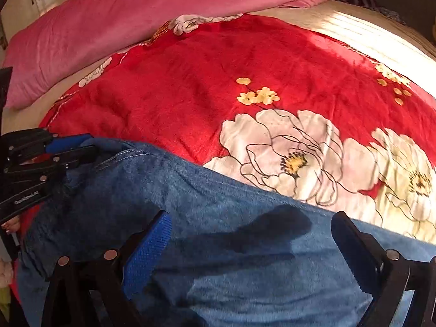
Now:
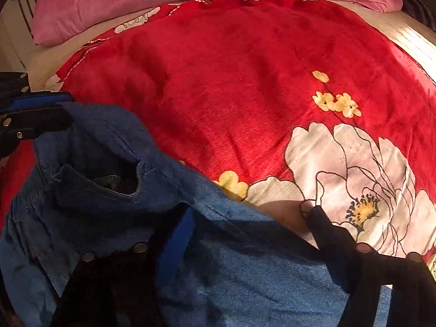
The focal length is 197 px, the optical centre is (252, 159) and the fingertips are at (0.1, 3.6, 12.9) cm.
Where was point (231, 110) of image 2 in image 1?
[178, 122]
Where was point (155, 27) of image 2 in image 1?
[111, 76]
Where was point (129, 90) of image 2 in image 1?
[103, 128]
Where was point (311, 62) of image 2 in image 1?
[236, 71]
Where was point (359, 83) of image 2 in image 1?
[278, 76]
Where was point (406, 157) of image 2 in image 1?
[329, 119]
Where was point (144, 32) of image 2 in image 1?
[104, 81]
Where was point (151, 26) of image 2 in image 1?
[107, 76]
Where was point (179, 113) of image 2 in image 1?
[142, 134]
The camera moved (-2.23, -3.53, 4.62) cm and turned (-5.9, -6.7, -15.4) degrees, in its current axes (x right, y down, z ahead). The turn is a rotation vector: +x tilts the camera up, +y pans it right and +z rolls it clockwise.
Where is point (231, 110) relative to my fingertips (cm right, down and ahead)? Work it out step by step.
Same point in image 1: (178, 122)
Lens distortion: too large to triangulate
Depth by eye ≈ 14.0 cm
Right of the camera = (x - centre x) · depth / focal length = (231 - 252) · 14.0 / 197 = -1.5 cm
Down from the camera = (y - centre y) · depth / focal length = (110 - 159) · 14.0 / 197 = -3.5 cm
Offset = (right, down, depth) - fingertips = (-1.5, -3.5, 14.0) - (0.1, 3.6, 12.9) = (-1.6, -7.1, 1.1) cm
Between the fingers? no
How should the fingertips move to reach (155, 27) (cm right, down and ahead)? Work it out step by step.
Same point in image 1: (111, 76)
Lens distortion: too large to triangulate
Depth by eye ≈ 18.6 cm
Right of the camera ≈ -12.4 cm
Down from the camera ≈ -16.8 cm
Offset = (right, down, depth) - fingertips = (-12.4, -16.8, 18.6) - (0.1, 3.6, 12.9) = (-12.5, -20.4, 5.7) cm
Between the fingers? no
